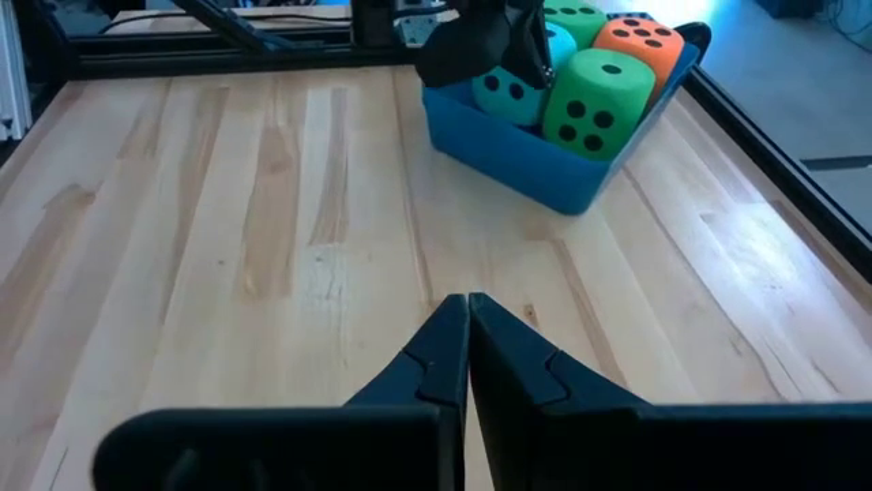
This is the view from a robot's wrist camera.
can u tell if the blue die is left or right of gripper
right

Operator question: how far should I jog the arm left/right and up/down to center on the dice at column 604, row 83 in cm?
13.4 to the right / 5.1 up

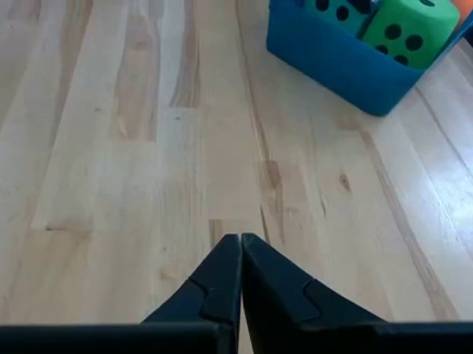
can u tell if the dice at column 412, row 25 is left or right of gripper
right

